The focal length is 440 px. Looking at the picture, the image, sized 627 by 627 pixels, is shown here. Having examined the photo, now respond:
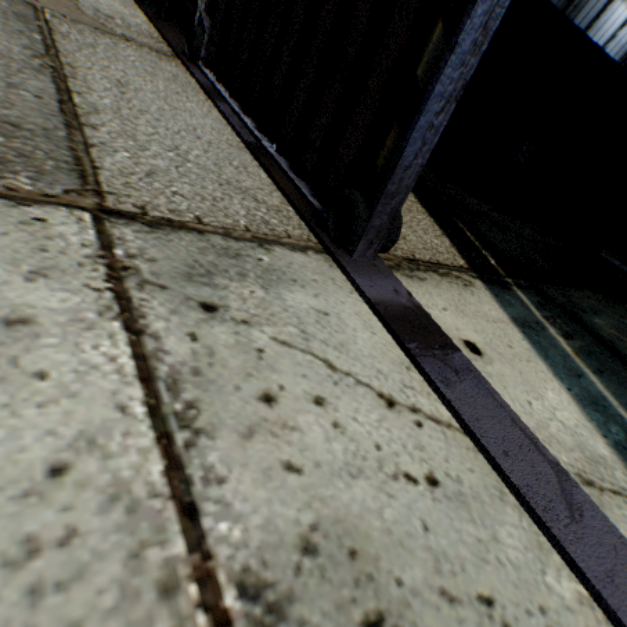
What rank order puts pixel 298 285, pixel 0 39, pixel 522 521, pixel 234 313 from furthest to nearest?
pixel 0 39
pixel 298 285
pixel 234 313
pixel 522 521

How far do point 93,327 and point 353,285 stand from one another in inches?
66.3

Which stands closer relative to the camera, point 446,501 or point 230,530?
point 230,530

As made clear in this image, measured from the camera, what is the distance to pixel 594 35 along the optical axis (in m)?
16.1

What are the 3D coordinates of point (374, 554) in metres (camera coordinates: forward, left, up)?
(1.48, -0.22, -0.86)

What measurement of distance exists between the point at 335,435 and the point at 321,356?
522 millimetres

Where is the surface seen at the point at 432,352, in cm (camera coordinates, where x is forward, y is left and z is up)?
(268, -75, -25)

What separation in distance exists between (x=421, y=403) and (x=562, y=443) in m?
1.01

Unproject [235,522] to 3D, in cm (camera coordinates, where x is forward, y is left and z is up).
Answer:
(141, 25, -68)

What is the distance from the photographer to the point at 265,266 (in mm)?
2833

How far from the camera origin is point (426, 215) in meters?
5.37

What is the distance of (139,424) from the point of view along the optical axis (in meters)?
1.58

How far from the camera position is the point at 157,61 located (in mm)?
5748

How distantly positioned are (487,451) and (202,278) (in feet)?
5.71

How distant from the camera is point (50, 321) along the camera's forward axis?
71.9 inches

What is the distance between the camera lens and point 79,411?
154cm

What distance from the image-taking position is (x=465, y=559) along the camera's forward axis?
159cm

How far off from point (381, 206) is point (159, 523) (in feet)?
7.98

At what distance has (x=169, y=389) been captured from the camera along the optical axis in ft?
5.78

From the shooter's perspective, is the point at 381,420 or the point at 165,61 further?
the point at 165,61

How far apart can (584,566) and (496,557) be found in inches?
17.4

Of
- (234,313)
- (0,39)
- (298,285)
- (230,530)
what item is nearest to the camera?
(230,530)

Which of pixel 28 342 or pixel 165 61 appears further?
pixel 165 61
